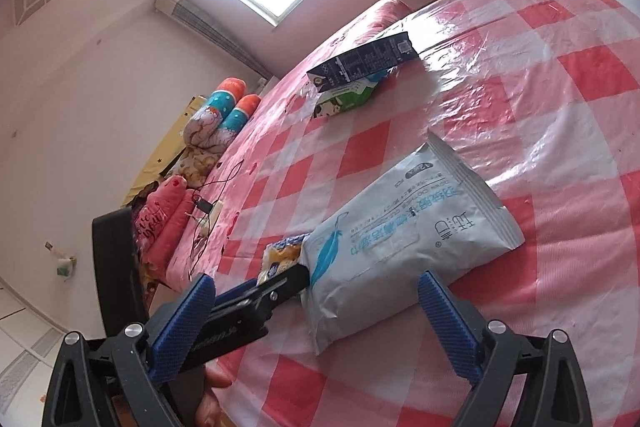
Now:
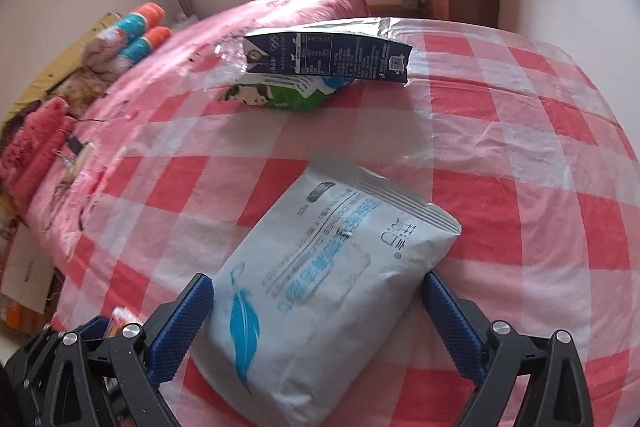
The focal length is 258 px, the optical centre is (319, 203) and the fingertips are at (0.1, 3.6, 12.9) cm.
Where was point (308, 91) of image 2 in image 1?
[360, 90]
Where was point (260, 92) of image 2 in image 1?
[333, 103]
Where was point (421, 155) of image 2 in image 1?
[433, 95]
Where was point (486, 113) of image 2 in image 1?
[476, 46]
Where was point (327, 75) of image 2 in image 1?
[368, 74]
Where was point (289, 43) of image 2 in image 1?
[334, 65]
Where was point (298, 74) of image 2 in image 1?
[349, 82]
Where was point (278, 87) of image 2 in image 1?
[341, 95]
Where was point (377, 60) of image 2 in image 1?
[391, 51]
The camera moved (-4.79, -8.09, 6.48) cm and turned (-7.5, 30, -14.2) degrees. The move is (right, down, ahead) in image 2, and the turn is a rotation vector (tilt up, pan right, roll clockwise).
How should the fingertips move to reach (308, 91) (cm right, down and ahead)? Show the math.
Same point in image 1: (360, 90)
Lens distortion: too large to triangulate
Depth ~ 18.7 cm
Right of the camera ~ -0.9 cm
Down from the camera ~ -8.7 cm
Offset = (right, down, depth) - fingertips = (-0.9, -8.7, 18.7) - (0.1, 3.6, 12.9) = (-1.0, -12.3, 5.8) cm
Between the fingers? no
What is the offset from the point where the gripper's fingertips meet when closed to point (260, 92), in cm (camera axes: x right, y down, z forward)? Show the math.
Same point in image 1: (333, 103)
Lens distortion: small
Corrected for the turn = (333, 103) rotated by (7.5, -30, 14.2) degrees = (221, 39)
Parallax in y = 39 - 92 = -53 px
Pixels from centre = 39 - 203 = -164 px
Depth = (focal length * move down - pixels from centre * move ahead) / parallax = (258 * (-8.09) - (-164) * 6.48) / (-53) = (-2087.22 - (-1062.72)) / (-53) = -1024.5 / (-53) = 19.3 cm
Right of the camera ~ -4.8 cm
Down from the camera ~ -9.2 cm
Offset = (right, down, depth) - fingertips = (-4.8, -9.2, 19.3) - (0.1, 3.6, 12.9) = (-4.9, -12.8, 6.4) cm
Between the fingers? no
